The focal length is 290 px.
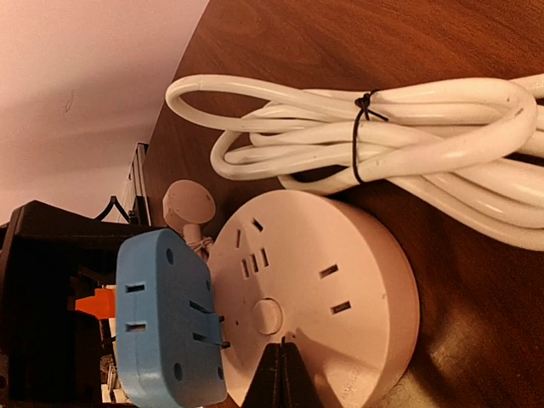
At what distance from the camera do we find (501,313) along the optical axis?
6.7 centimetres

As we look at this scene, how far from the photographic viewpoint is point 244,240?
4.70 inches

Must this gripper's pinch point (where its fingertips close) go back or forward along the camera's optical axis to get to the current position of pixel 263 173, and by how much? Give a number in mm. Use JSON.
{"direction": "forward", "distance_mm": 30}

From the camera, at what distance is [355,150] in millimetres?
90

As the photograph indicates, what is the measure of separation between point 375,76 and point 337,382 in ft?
0.39

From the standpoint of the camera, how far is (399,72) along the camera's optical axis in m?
0.10

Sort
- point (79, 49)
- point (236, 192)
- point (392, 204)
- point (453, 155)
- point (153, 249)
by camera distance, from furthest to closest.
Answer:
point (79, 49), point (236, 192), point (392, 204), point (153, 249), point (453, 155)

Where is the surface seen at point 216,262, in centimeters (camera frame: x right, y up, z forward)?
(-2.8, -2.8, 13.1)

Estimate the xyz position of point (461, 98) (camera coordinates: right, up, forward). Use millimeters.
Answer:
(52, 29, 66)

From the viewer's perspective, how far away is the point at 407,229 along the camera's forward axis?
0.10 m

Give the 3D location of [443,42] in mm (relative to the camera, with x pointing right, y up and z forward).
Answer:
(64, 61, 86)

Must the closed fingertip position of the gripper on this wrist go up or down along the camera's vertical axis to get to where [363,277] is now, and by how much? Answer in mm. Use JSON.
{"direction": "up", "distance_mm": 33}

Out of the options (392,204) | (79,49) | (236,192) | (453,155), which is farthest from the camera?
(79,49)

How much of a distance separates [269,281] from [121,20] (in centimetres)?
37.3

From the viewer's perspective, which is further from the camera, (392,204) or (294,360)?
(392,204)

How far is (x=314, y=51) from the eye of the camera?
5.54 inches

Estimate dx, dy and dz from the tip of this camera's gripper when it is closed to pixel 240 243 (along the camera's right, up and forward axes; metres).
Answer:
(-0.016, 0.037, 0.028)

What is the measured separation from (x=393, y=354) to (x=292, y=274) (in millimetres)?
43

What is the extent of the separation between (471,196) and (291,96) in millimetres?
69

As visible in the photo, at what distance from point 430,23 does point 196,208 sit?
161 millimetres

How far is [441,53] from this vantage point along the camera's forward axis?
3.43 inches

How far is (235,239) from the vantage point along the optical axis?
124 millimetres

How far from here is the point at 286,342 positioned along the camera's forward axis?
0.09m

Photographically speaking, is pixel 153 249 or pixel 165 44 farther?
pixel 165 44

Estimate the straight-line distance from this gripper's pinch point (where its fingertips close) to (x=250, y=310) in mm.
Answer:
24

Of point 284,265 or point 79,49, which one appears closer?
point 284,265

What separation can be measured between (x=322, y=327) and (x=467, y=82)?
0.09 m
